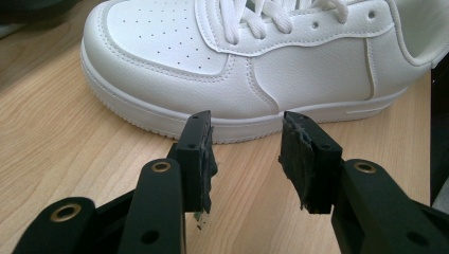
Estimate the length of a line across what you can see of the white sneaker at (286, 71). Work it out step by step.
Physical size ≈ 23.9 cm
Edge pixels: (85, 71), (426, 71)
Apparent size = 426 - 85 = 341 px
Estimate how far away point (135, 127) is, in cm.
16.8
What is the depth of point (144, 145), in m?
0.163
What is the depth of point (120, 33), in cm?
13.4
